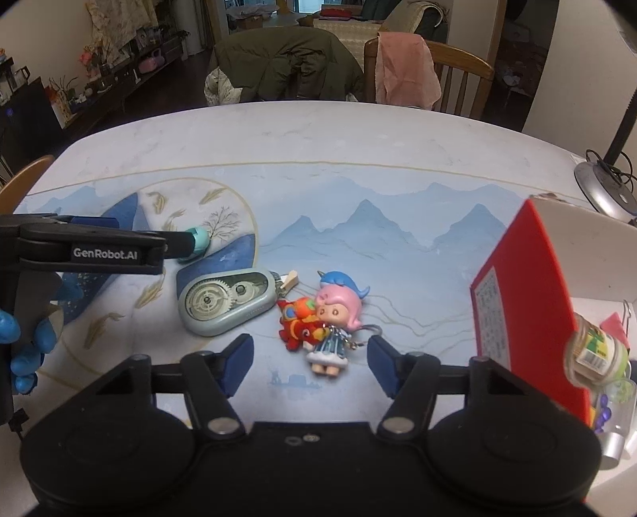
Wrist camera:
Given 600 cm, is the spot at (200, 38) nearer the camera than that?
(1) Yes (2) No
(1)
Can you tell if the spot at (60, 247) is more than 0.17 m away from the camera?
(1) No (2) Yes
(1)
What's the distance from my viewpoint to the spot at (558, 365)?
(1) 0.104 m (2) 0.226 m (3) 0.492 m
(1)
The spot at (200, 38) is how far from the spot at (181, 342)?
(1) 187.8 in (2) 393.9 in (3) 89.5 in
(1)
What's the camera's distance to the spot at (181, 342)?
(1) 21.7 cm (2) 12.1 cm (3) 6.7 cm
(1)
